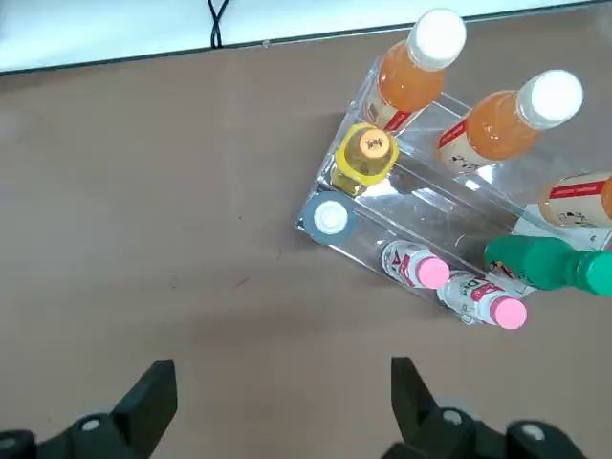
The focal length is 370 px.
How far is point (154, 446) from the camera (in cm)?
12.0
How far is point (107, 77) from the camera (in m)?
0.659
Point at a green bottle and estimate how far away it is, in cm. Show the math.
Location: (547, 263)
Endpoints: (546, 288), (551, 237)
Apparent span = sqrt((551 - 546)^2 + (288 - 237)^2) = 51 px
True span ≈ 6.1 cm
Depth = focal length * true span / apparent span = 370 * 6.1 / 51 = 44.3 cm
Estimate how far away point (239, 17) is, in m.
0.651
